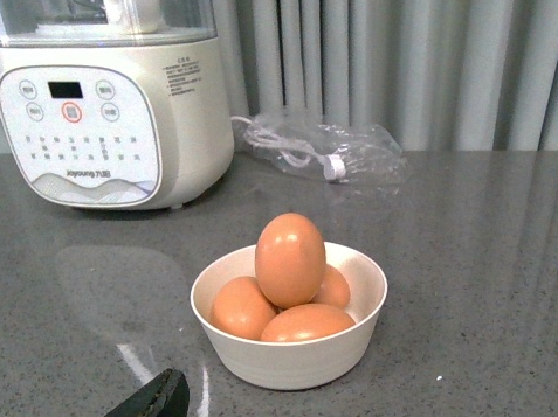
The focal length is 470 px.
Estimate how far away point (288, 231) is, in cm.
26.5
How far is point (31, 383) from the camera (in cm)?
28.0
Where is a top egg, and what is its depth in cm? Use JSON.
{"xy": [289, 254], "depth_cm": 26.3}
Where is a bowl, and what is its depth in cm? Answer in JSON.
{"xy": [287, 366], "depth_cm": 24.9}
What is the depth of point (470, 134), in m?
0.71
